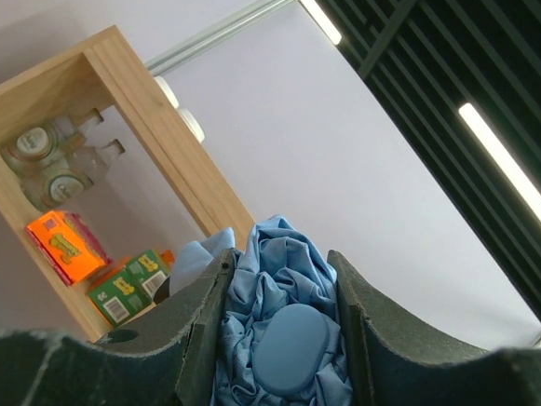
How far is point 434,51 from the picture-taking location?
2.13 metres

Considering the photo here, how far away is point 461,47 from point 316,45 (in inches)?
55.90

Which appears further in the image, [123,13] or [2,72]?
[123,13]

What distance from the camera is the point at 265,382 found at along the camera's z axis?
0.09 meters

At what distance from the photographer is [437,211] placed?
916 mm

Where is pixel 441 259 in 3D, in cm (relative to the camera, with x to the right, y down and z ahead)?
(39.0, 12.8, 89.8)

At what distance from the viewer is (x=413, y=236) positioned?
89.9 centimetres

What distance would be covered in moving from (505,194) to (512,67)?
0.78 metres

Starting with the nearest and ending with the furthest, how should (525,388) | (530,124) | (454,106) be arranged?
(525,388)
(530,124)
(454,106)

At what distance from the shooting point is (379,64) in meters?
2.60

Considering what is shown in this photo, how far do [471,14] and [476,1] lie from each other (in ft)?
0.23

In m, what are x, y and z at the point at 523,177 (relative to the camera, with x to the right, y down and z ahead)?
(1.379, -0.139, 2.128)

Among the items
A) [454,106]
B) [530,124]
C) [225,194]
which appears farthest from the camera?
[454,106]

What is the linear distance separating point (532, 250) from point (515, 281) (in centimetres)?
39.0

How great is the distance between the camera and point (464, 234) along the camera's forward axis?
91.6cm

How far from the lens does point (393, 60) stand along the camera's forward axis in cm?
247.4

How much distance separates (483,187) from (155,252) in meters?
2.35

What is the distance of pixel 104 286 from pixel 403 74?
7.675 feet

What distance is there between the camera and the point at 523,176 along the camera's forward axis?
83.56 inches

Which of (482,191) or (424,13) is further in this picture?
(482,191)

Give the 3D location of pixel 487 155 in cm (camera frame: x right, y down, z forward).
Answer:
(124.6, -27.5, 225.8)

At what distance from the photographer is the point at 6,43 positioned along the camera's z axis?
620mm

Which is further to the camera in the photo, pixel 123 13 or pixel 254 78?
pixel 254 78
